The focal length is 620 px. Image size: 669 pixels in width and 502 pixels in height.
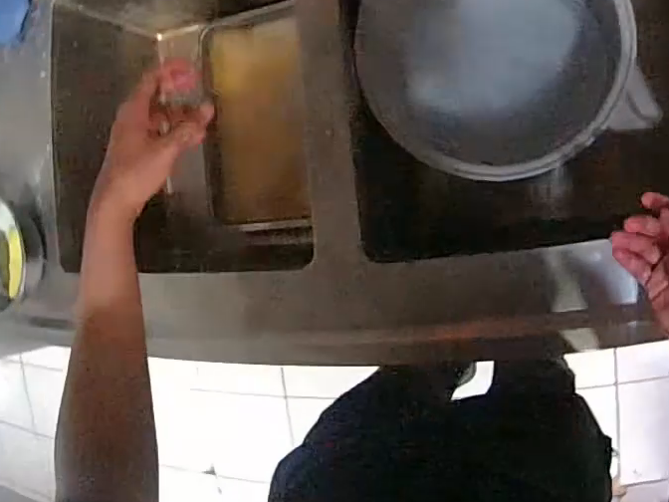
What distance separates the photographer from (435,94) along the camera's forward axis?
2.627ft

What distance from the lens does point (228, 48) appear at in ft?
3.52

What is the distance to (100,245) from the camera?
1.531 ft

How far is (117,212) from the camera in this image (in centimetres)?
47.6

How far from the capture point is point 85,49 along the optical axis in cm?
96.5

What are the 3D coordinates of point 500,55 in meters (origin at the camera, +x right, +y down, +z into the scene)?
(0.216, -0.250, 0.749)

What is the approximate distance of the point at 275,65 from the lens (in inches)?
41.23

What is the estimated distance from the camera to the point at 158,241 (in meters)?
1.20

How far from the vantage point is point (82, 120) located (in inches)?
38.39

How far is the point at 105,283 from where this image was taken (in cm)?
46.9
